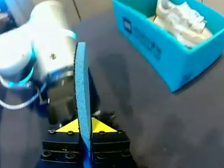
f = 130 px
How far away does point 95,69 sit from the point where this was shot (inches)?
Answer: 16.6
I'd like to know which is nearer the camera: point 120,0 or point 21,130.
Answer: point 21,130
Along the viewing direction, how far away is point 107,50 (inches)?
Answer: 18.3
In three-dimensional space, how far apart are point 95,69 and point 70,81 (inches)?
Answer: 8.3
What is the depth value of point 70,81 (inches)?
Answer: 8.6
